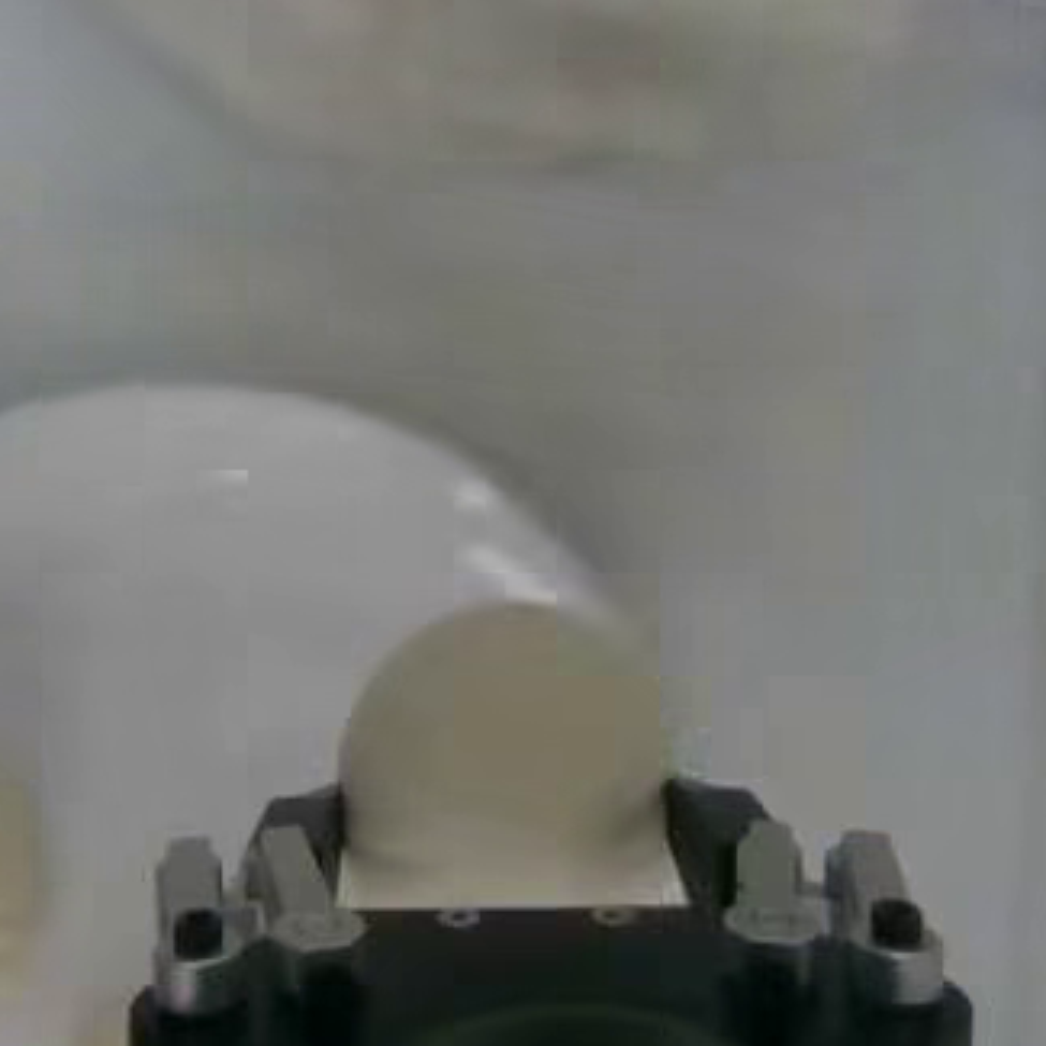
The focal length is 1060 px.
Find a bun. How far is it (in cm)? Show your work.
Location: (506, 751)
Edge pixels: (338, 764), (666, 746)
Apparent span = √((666 - 338)² + (764 - 746)²) = 328 px
Actual span ≈ 7.0 cm
Depth = focal length · actual span / apparent span = 1060 · 7.0 / 328 = 22.6 cm
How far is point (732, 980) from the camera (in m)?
0.149
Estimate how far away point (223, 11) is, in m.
0.333
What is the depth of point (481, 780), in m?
0.224
